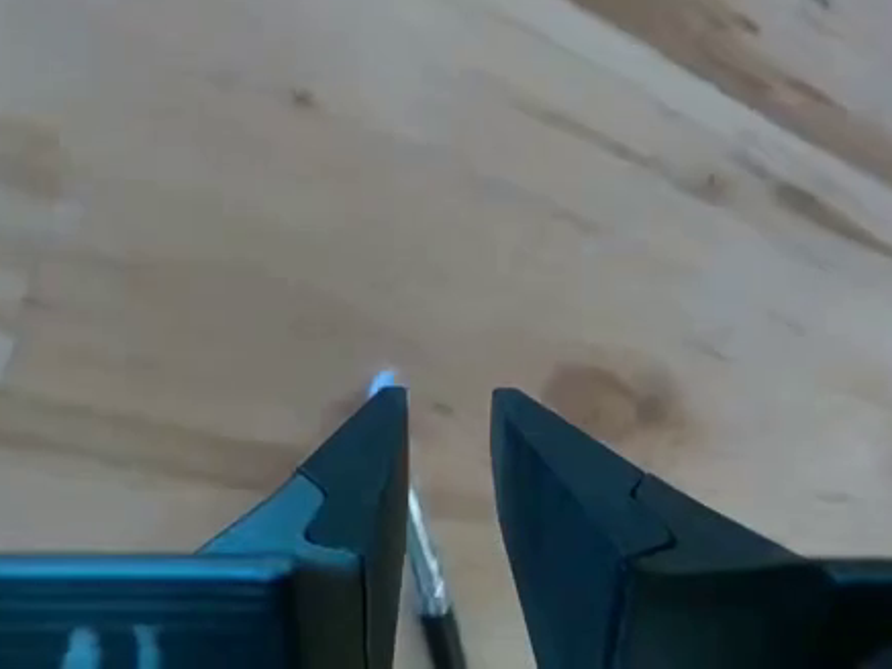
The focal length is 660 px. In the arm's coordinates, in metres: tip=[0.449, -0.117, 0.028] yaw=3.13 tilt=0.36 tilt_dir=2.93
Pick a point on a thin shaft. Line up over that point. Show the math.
Thin shaft: at (429, 586)
Spot straight below the gripper: (422, 377)
Offset right in the image ~ 0.002 m
Offset up in the image ~ -0.052 m
Image right, in the arm's axes = (cos(yaw), sin(yaw)) = (cos(3.13), sin(3.13)) = (-1.000, 0.012)
Image up, in the arm's axes = (-sin(yaw), cos(yaw)) = (-0.012, -1.000)
Move = offset right * image right + offset up * image up = 0.002 * (-1.000, 0.012) + (-0.052) * (-0.012, -1.000) = (-0.001, 0.052) m
Goal = tip + move = (0.449, -0.117) + (-0.001, 0.052) = (0.448, -0.065) m
Length of the move = sqrt((-0.001)**2 + 0.052**2) = 0.052 m
Lined up to begin with (within 0.02 m)? 0.052 >= 0.02, so no
